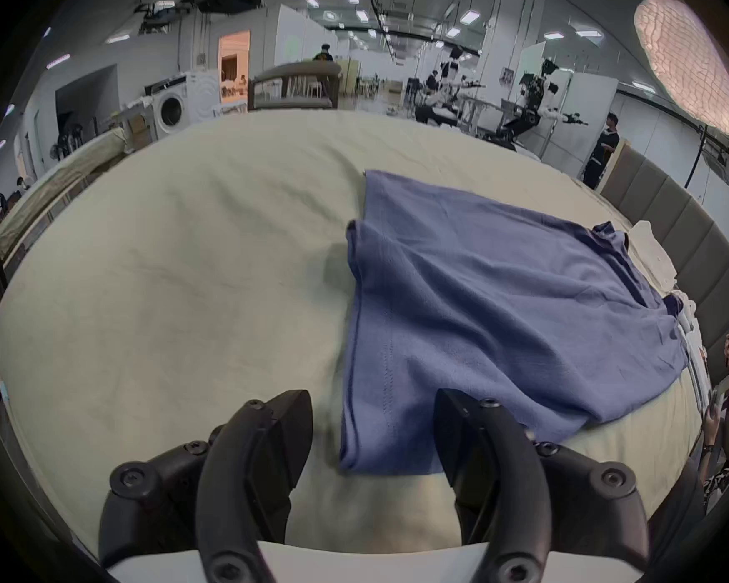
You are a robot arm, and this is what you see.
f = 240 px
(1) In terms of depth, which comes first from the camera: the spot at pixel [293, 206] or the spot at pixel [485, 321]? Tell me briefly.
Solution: The spot at pixel [485, 321], by the look of it.
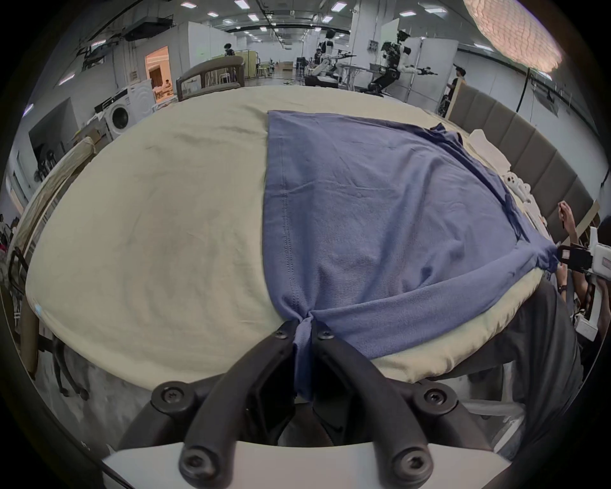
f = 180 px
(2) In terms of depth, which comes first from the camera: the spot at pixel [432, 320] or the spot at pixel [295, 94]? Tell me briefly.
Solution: The spot at pixel [432, 320], by the look of it.
